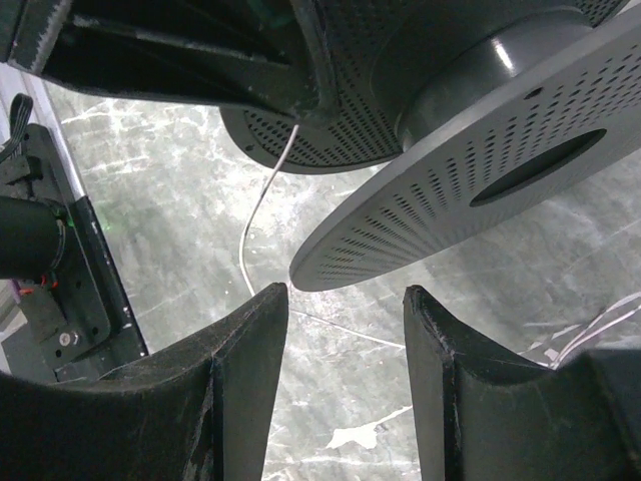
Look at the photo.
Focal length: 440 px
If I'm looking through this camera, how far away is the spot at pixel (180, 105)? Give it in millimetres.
The depth is 350 millimetres.

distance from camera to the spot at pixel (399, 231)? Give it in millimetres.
129 millimetres.

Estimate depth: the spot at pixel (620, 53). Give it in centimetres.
Approximately 7.3 centimetres.

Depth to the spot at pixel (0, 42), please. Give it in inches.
The depth is 3.4 inches.

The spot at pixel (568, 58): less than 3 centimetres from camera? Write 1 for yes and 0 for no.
0

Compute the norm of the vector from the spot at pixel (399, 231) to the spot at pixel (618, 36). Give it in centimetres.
approx 7.4 centimetres

